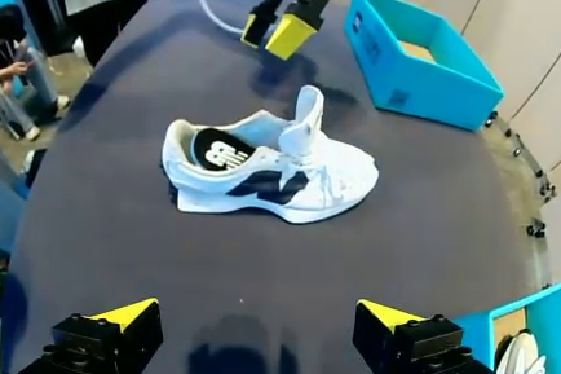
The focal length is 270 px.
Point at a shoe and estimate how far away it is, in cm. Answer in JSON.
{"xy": [282, 166], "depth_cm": 30.4}
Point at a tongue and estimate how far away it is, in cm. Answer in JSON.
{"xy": [299, 136], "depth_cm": 25.5}
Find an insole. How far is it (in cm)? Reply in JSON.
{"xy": [219, 152], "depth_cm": 32.1}
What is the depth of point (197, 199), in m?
0.352
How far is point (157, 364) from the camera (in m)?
0.277
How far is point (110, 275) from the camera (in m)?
0.321
